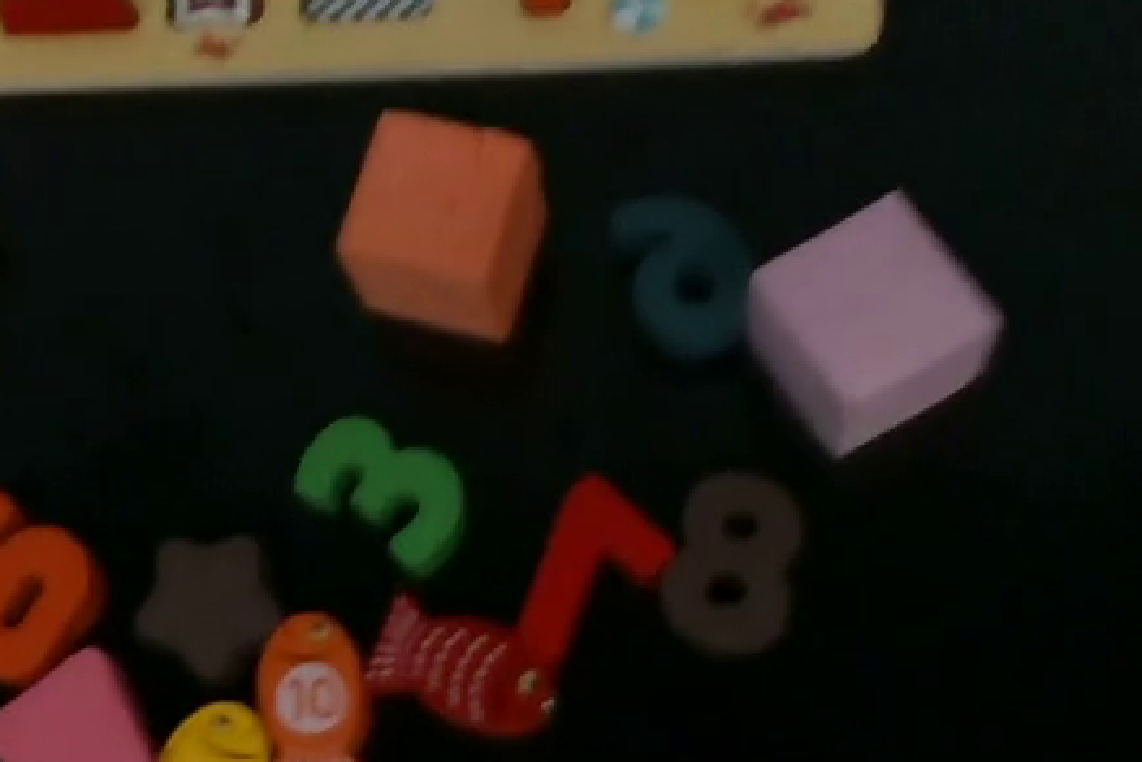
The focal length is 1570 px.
Question: The lilac cube seen at (x=870, y=321): how wide?
Answer: About 1.9 inches

